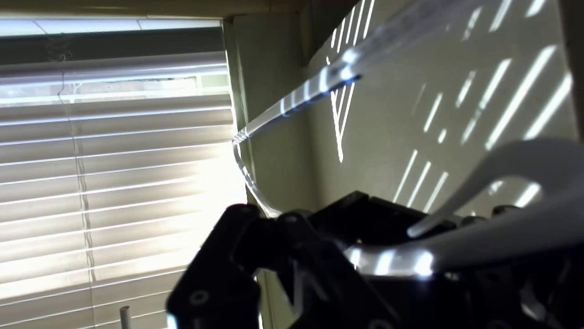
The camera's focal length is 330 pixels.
[request] Depth of the spot at 134,185 from the viewer?
[reply] approx. 417 mm
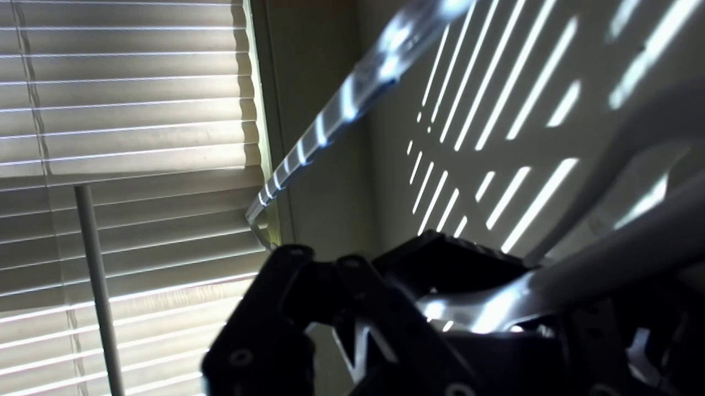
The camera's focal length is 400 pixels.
[request] Depth of the spot at 316,209 from the viewer?
[reply] approx. 394 mm
